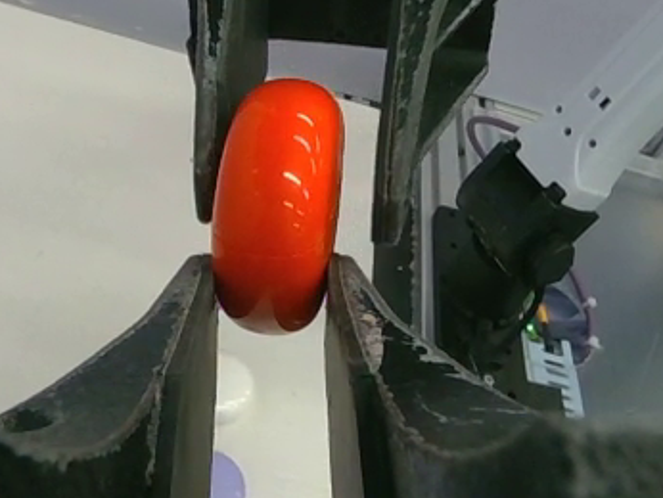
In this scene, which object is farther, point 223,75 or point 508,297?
point 508,297

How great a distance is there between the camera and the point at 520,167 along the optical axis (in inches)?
20.70

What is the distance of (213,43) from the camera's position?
14.1 cm

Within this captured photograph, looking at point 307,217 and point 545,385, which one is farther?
point 545,385

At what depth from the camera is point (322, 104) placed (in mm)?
134

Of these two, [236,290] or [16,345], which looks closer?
[236,290]

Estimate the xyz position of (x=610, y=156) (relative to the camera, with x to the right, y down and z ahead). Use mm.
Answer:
(179, -61, 491)

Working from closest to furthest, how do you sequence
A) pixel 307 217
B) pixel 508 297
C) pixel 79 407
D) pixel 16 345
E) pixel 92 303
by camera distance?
pixel 79 407, pixel 307 217, pixel 16 345, pixel 92 303, pixel 508 297

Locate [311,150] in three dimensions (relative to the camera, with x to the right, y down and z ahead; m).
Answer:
(-0.004, -0.017, 0.128)

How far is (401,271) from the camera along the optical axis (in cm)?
64.6

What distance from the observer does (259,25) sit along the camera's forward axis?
0.575 ft

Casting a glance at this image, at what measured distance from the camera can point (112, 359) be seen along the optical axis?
0.305ft

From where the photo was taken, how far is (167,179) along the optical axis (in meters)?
0.631

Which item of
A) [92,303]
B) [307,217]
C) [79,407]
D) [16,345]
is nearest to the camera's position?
[79,407]

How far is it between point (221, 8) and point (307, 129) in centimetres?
3.3

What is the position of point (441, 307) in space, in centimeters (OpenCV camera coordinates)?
(8.6, 4.5, 60.9)

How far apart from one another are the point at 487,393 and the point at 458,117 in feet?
2.522

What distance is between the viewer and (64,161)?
1.990 ft

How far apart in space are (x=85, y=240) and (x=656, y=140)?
2.091 feet

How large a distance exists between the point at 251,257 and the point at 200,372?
0.080 feet

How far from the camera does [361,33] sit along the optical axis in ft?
0.645

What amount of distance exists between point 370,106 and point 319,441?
43.5 cm
